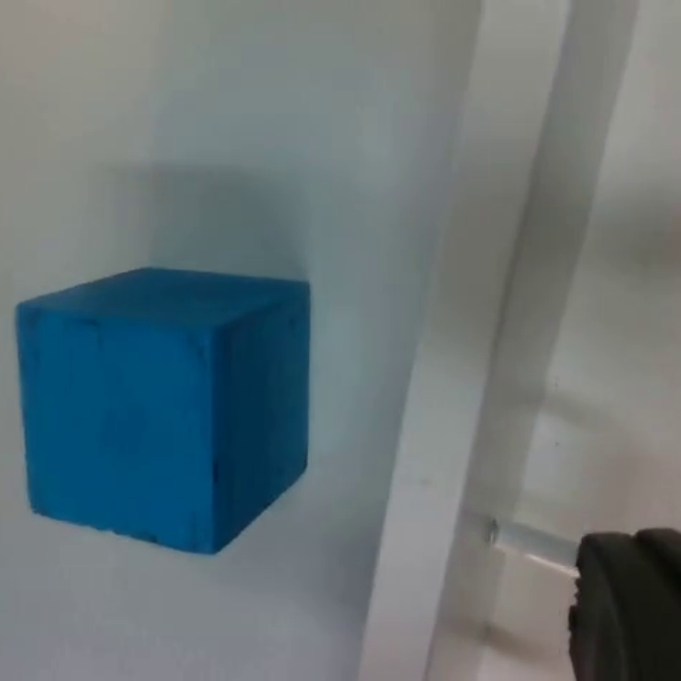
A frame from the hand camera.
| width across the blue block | 2.8 inches. |
